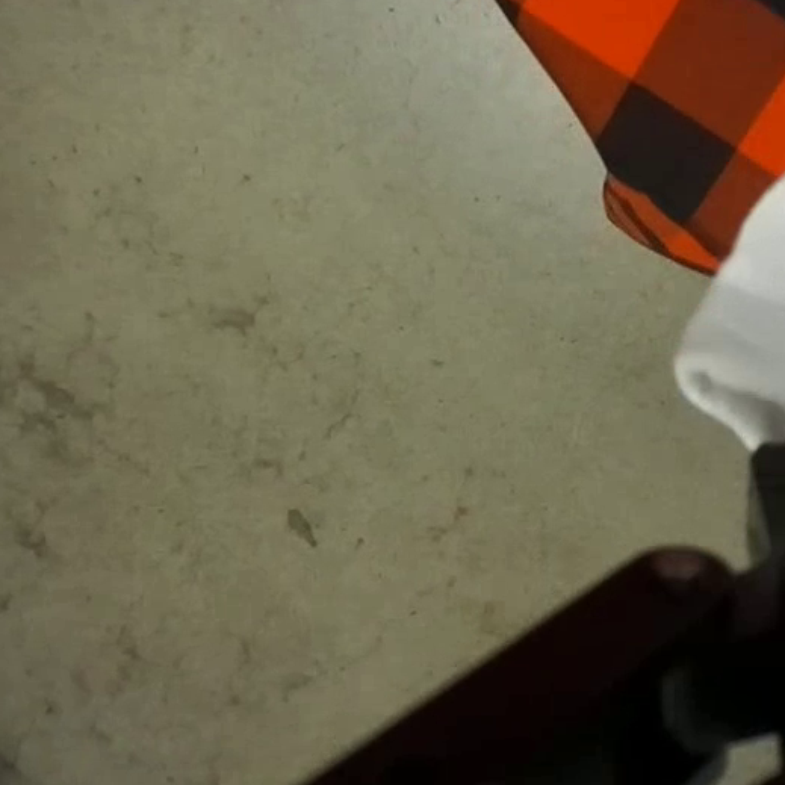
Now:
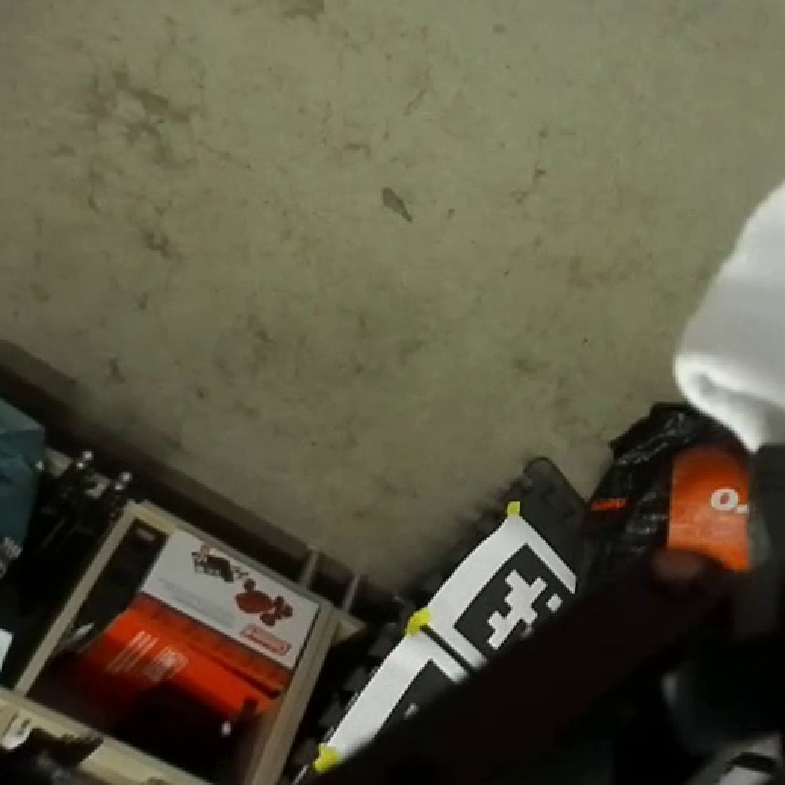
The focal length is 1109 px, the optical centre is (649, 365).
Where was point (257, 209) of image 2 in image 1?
[149, 517]
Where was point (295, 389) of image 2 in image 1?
[158, 714]
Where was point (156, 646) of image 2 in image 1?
out of view
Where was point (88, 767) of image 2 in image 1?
out of view
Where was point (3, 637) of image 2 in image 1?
out of view
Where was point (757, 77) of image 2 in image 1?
[700, 439]
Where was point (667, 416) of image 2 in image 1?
out of view
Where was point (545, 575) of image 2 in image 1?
out of view
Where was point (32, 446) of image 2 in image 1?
out of view
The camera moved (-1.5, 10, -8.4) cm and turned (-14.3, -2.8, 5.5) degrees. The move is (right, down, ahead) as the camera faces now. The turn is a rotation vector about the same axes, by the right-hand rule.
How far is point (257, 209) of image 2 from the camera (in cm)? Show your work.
In image 1: (149, 517)
Lens distortion: small
Without the rotation = (149, 517) rotated by (14.3, 2.8, -5.5) degrees = (220, 282)
Shift in y = 282 - 209 = 73 px
Pixels from centre = 282 - 365 = -83 px
Depth = (focal length * move down - pixels from centre * move ahead) / shift = (1109 * 10 - (-83) * (-8.4)) / 73 = (11090 - 697.2) / 73 = 10392.8 / 73 = 142.4 cm
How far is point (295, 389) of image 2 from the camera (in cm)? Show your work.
In image 1: (158, 714)
Lens distortion: small
Without the rotation = (158, 714) rotated by (14.3, 2.8, -5.5) degrees = (264, 462)
Shift in y = 462 - 389 = 73 px
Pixels from centre = 462 - 365 = 97 px
Depth = (focal length * move down - pixels from centre * move ahead) / shift = (1109 * 10 - 97 * (-8.4)) / 73 = (11090 - (-814.8)) / 73 = 11904.8 / 73 = 163.1 cm
